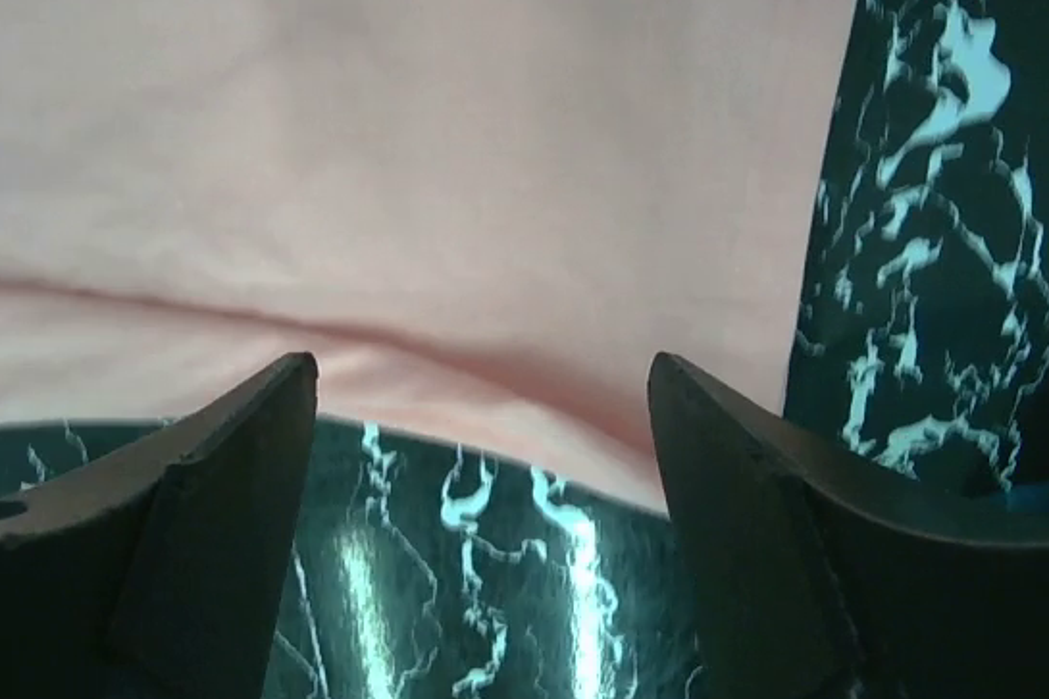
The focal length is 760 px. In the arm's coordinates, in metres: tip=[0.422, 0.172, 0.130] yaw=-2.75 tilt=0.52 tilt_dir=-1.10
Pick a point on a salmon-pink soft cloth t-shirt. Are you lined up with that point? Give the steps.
Salmon-pink soft cloth t-shirt: pixel (439, 101)
Where the gripper would land: (500, 207)
Offset right in the picture ≈ -0.020 m
Offset up in the picture ≈ 0.038 m
Picture right, in the arm's axes = (cos(yaw), sin(yaw)) = (cos(-2.75), sin(-2.75)) = (-0.924, -0.382)
Picture up, in the arm's axes = (-sin(yaw), cos(yaw)) = (0.382, -0.924)
Move = offset right × picture right + offset up × picture up = -0.020 × (-0.924, -0.382) + 0.038 × (0.382, -0.924) = (0.033, -0.027) m
Goal = tip + move = (0.422, 0.172) + (0.033, -0.027) = (0.455, 0.145) m
Length of the move = √(0.033² + (-0.027)²) = 0.043 m
Lined up (within 0.02 m)? 0.043 ≥ 0.02, so no
